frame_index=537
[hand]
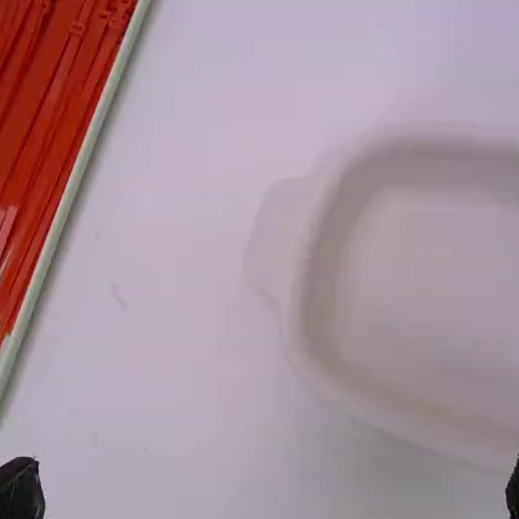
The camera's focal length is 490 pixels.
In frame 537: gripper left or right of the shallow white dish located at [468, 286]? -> left
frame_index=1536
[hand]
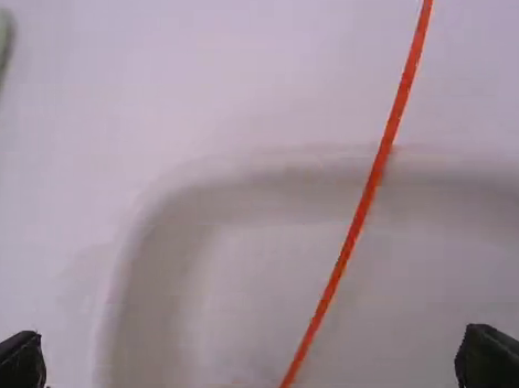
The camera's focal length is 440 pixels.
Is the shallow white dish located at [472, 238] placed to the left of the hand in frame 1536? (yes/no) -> no
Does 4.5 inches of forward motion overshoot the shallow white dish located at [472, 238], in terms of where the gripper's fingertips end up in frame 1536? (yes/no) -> yes
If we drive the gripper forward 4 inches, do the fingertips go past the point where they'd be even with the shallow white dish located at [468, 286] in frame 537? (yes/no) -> no
